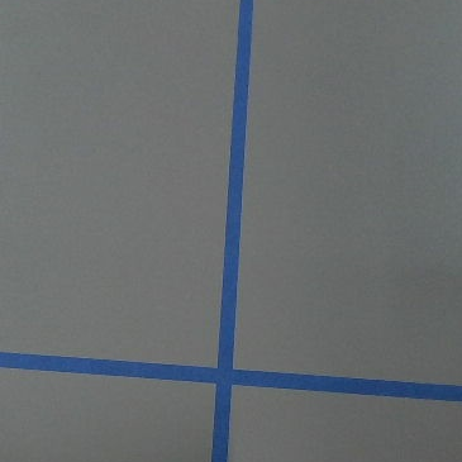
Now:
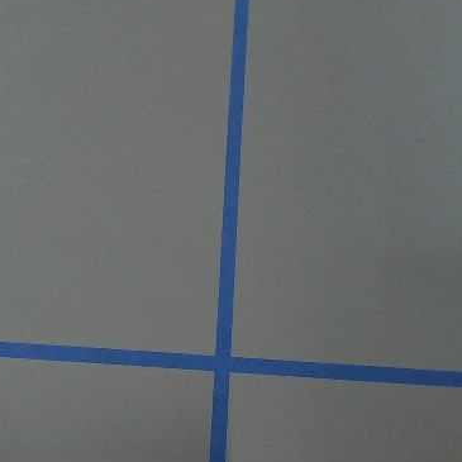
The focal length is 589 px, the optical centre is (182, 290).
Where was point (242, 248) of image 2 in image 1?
[244, 261]
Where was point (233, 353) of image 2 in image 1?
[235, 366]
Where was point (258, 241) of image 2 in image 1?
[261, 254]
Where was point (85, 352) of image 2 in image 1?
[88, 363]
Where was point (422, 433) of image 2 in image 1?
[422, 447]
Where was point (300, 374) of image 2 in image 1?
[301, 386]
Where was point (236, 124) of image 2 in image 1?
[239, 138]
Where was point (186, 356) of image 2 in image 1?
[188, 368]
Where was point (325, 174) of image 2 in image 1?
[328, 187]
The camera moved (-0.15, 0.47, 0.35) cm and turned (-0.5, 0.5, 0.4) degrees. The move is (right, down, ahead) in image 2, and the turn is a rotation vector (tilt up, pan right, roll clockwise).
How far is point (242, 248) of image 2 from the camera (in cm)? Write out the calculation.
Same point in image 1: (244, 261)
Lens distortion: small
With the camera's turn undone = (244, 261) rotated by (0.5, -0.5, -0.4) degrees = (239, 255)
Shift in y = 255 − 248 = 7 px, too small to triangulate
Estimated depth ≈ 39.1 cm
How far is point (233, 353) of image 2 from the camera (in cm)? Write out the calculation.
Same point in image 1: (235, 366)
Lens distortion: small
With the camera's turn undone = (235, 366) rotated by (0.5, -0.5, -0.4) degrees = (230, 360)
Shift in y = 360 − 353 = 7 px, too small to triangulate
Estimated depth ≈ 37.8 cm
